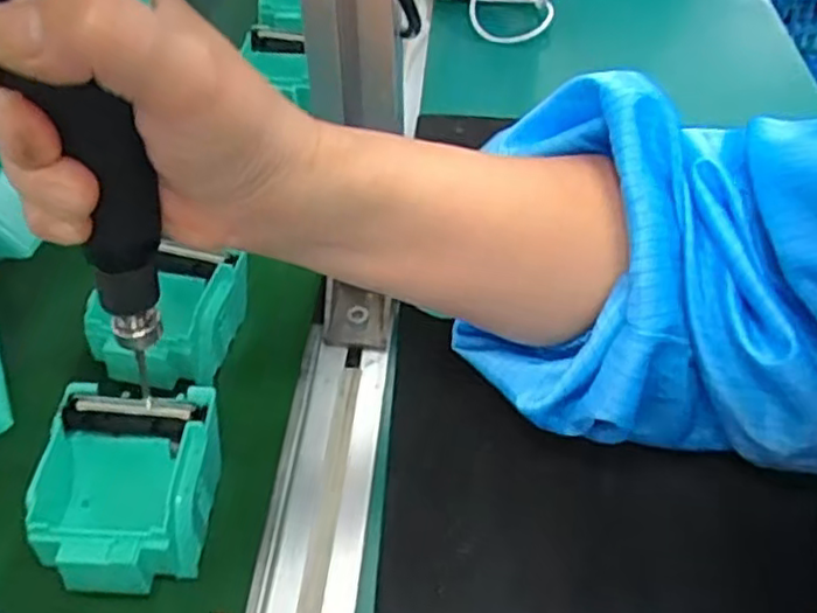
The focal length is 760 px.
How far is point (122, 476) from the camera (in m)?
0.328
